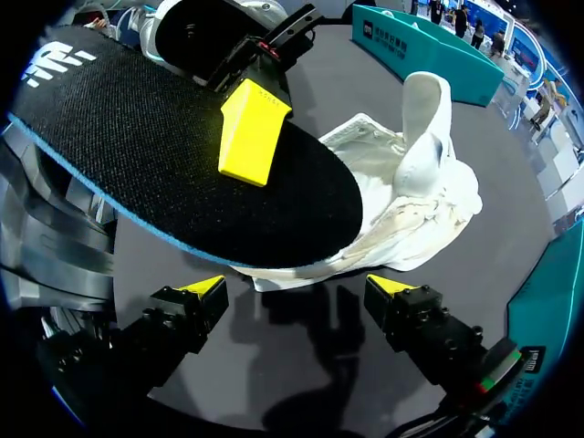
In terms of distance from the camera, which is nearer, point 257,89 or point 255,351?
point 257,89

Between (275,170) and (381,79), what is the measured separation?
0.393m

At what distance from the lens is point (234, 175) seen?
6.6cm

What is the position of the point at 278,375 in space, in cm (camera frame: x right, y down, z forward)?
(-1.8, 17.4, 14.8)

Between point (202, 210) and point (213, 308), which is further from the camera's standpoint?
point (213, 308)

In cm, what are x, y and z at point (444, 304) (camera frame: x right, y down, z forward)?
(17.1, 10.9, 15.4)

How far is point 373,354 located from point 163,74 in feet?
0.875

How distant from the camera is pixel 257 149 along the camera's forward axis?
71 millimetres

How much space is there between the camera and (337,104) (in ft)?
0.929

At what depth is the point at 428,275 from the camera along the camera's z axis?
6.74 inches

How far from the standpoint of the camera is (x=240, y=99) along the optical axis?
6.5 centimetres

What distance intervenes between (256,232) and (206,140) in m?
0.039

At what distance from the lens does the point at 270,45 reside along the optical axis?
0.295ft

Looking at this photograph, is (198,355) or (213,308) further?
(198,355)

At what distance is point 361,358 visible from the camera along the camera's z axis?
5.81 inches

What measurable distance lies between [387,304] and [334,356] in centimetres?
12.8

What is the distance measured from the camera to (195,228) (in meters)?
0.052

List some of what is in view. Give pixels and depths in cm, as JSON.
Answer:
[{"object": "insole", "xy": [174, 174], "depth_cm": 5.1}, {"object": "shoe", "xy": [406, 195], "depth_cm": 8.7}]
